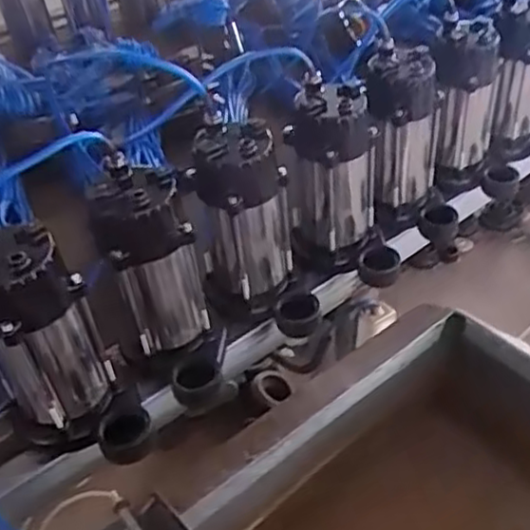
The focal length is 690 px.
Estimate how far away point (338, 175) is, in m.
0.807
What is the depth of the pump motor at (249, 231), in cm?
80.7
